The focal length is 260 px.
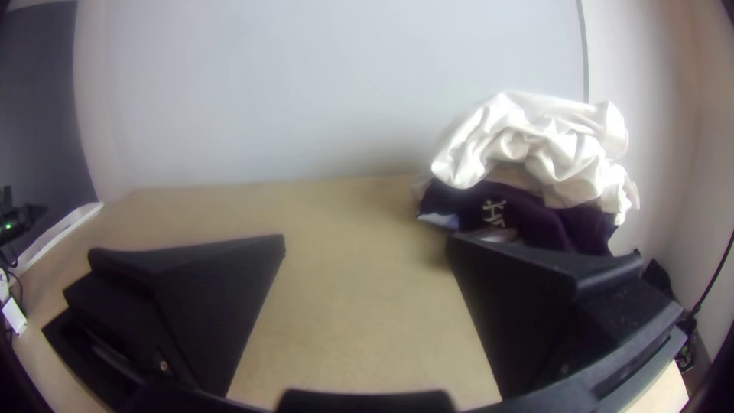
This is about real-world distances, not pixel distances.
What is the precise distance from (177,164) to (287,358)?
866 millimetres

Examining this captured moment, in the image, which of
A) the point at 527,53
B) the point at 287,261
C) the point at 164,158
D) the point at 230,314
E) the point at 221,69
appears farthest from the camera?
the point at 164,158

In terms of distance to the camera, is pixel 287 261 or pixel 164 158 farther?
pixel 164 158

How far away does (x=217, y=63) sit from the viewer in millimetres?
624

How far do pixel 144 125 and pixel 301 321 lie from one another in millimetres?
992

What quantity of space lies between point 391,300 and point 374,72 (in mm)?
523

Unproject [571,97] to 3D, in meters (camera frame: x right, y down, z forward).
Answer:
(0.583, -0.223, 0.559)

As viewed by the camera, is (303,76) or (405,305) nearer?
(405,305)

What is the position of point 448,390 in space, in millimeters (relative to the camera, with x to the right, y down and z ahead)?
(62, 166, 145)

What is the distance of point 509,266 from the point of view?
62mm

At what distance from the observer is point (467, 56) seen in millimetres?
569

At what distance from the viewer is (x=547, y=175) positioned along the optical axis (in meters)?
0.21

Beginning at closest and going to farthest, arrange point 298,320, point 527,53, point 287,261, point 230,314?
point 230,314 → point 298,320 → point 287,261 → point 527,53

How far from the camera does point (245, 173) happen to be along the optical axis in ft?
2.44

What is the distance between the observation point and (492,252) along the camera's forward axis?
0.07 m

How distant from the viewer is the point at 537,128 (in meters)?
0.22

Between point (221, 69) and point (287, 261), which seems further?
point (221, 69)

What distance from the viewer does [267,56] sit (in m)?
0.61

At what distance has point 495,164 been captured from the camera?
0.27 m

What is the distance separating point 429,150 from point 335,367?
57.1cm

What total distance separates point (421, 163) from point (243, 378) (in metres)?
0.62

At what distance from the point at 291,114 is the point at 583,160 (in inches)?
25.46

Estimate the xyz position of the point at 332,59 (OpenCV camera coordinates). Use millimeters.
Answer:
(-86, -289, 604)
